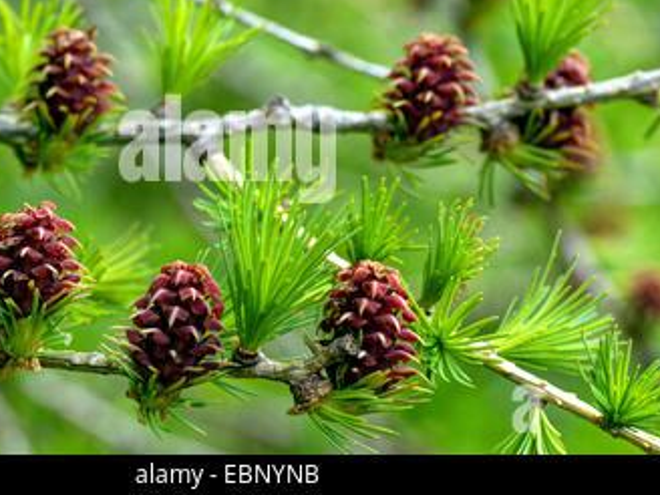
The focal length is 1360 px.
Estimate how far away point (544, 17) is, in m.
0.290
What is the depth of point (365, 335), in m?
0.237
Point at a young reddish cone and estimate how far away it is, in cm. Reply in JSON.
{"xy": [371, 324], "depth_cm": 23.6}
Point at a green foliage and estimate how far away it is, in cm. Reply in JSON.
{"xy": [270, 254], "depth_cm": 23.6}
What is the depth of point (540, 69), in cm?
29.1
